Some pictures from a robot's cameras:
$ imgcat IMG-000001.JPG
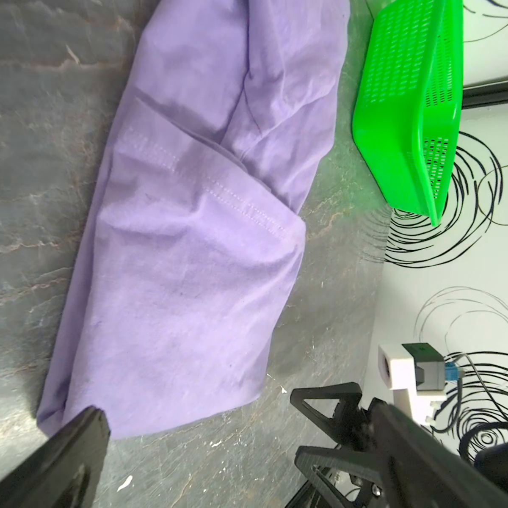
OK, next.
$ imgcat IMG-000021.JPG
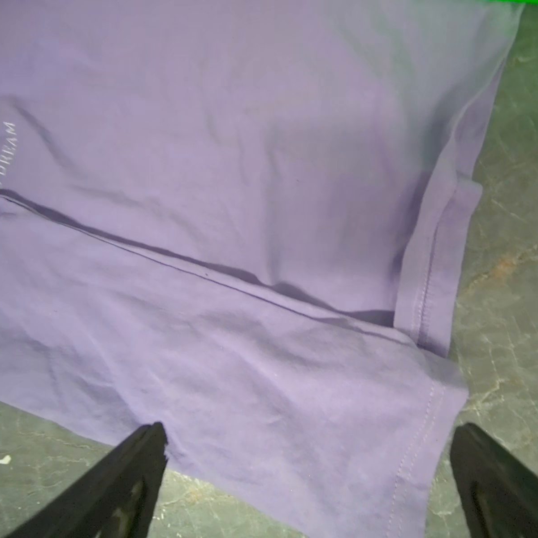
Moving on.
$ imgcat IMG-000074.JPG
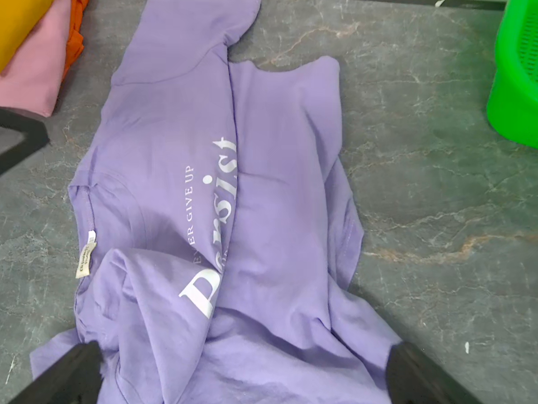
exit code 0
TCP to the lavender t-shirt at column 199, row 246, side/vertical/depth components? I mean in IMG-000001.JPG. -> 1.0 inches to the left, then 0.3 inches up, then 4.3 inches forward
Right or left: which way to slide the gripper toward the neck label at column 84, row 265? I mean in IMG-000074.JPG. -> left
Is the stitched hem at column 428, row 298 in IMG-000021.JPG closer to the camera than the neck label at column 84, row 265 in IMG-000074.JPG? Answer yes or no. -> yes
